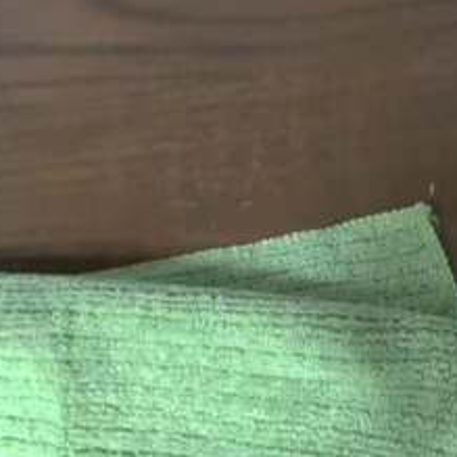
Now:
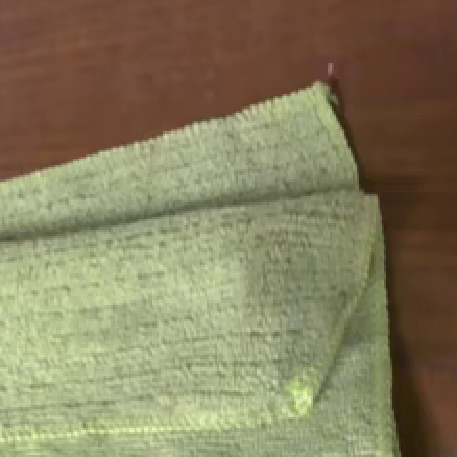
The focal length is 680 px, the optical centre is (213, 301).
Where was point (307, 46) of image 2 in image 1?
[341, 166]
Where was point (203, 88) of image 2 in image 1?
[241, 198]
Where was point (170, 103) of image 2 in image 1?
[210, 210]
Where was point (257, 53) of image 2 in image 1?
[293, 168]
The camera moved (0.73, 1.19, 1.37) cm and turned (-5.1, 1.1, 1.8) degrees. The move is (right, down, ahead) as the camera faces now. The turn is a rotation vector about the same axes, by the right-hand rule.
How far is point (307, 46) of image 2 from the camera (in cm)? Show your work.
Match in image 1: (341, 166)
Lens distortion: small
Corrected for the turn = (341, 166) rotated by (5.1, -1.1, -1.8) degrees = (325, 99)
Disparity in y = 99 - 46 = 53 px
Pixels from centre = 99 - 301 = -202 px
Depth = (focal length * move down - pixels from centre * move ahead) / disparity = (680 * 1.19 - (-202) * 1.37) / 53 = (809.2 - (-276.74)) / 53 = 1085.94 / 53 = 20.5 cm
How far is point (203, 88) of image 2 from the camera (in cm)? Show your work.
Match in image 1: (241, 198)
Lens distortion: small
Corrected for the turn = (241, 198) rotated by (5.1, -1.1, -1.8) degrees = (224, 135)
Disparity in y = 135 - 88 = 47 px
Pixels from centre = 135 - 301 = -166 px
Depth = (focal length * move down - pixels from centre * move ahead) / disparity = (680 * 1.19 - (-166) * 1.37) / 47 = (809.2 - (-227.42)) / 47 = 1036.62 / 47 = 22.1 cm
